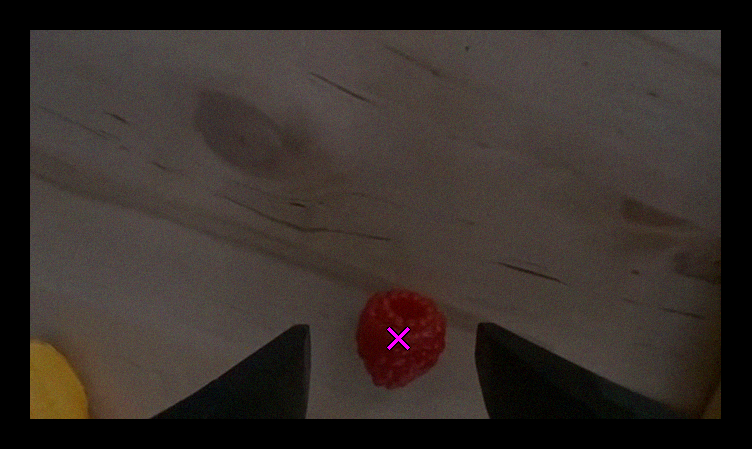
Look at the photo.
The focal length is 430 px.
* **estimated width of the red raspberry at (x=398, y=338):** 2.4 cm
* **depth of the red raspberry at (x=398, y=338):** 10.7 cm
